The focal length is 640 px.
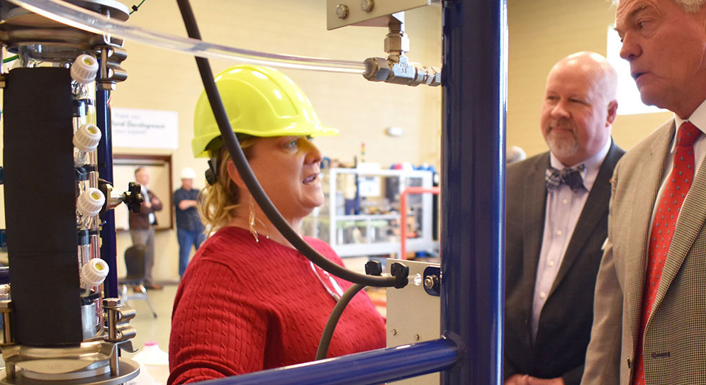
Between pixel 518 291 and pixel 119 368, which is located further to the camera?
pixel 518 291

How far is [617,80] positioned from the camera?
2091 mm

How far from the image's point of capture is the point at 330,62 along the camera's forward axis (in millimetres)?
641

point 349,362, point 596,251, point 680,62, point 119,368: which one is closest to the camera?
point 349,362

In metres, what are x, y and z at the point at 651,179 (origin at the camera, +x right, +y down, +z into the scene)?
(0.62, -0.03, 1.30)

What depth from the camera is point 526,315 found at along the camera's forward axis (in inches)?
70.5

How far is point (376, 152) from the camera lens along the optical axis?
33.5ft

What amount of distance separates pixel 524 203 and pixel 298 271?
1.00m

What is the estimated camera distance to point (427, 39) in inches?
430

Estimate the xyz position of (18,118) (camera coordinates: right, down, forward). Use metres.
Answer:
(-0.29, -0.06, 0.59)

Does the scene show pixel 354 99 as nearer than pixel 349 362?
No

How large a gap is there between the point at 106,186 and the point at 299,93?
708 millimetres

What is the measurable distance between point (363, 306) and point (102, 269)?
717 mm

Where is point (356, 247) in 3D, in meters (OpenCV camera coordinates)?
(0.05, 0.73, 8.57)

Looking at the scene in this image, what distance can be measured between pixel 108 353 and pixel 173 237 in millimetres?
8321

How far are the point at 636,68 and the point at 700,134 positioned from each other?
183 mm

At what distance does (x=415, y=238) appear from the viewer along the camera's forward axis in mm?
9161

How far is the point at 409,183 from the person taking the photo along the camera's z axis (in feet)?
32.4

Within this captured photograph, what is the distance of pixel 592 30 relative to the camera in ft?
31.6

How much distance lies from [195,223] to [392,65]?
782 centimetres

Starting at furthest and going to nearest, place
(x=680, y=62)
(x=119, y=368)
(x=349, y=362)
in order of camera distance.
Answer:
(x=680, y=62) → (x=119, y=368) → (x=349, y=362)

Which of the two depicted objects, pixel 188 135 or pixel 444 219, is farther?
pixel 188 135

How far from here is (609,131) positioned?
6.78 feet
